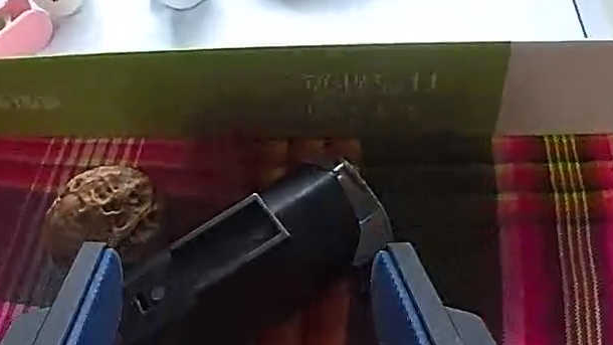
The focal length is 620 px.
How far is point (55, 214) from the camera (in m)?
0.141
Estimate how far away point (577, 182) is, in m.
0.143
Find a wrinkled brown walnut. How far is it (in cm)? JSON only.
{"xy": [108, 202], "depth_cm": 14.0}
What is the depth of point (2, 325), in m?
0.151
